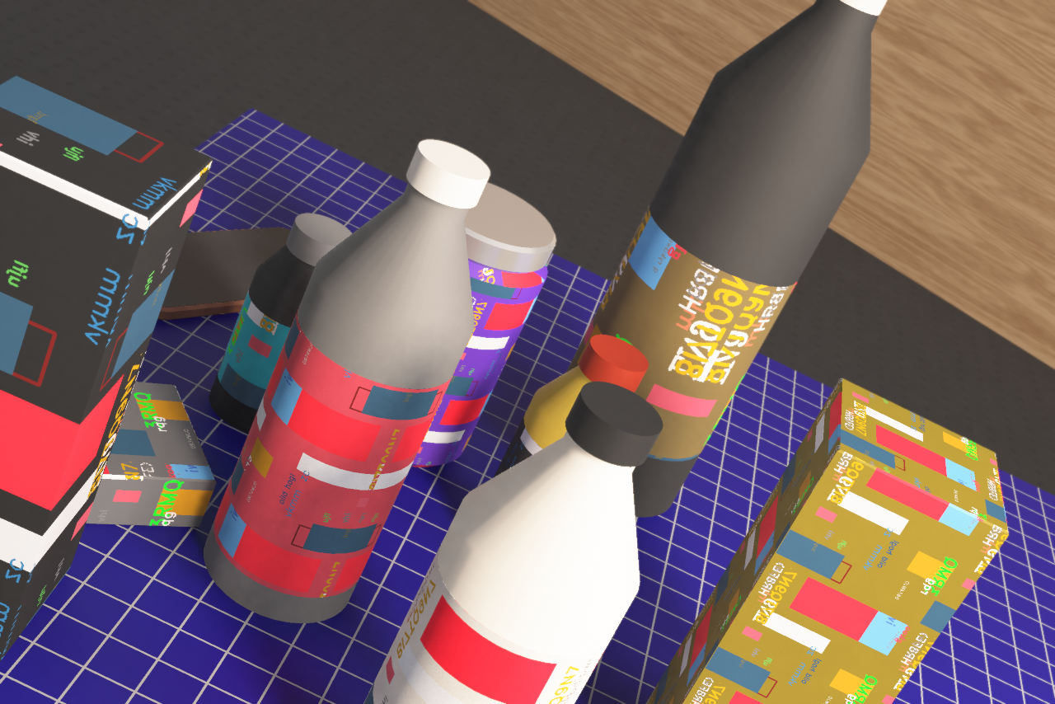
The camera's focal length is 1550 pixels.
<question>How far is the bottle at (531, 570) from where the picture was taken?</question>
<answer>20.1 in</answer>
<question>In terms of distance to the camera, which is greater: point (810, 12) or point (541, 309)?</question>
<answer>point (541, 309)</answer>
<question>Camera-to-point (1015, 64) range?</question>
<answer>126.1 in</answer>
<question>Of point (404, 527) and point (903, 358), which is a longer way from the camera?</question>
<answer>point (903, 358)</answer>
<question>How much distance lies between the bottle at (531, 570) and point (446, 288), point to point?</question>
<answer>5.5 in</answer>
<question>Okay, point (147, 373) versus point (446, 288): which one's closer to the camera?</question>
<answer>point (446, 288)</answer>
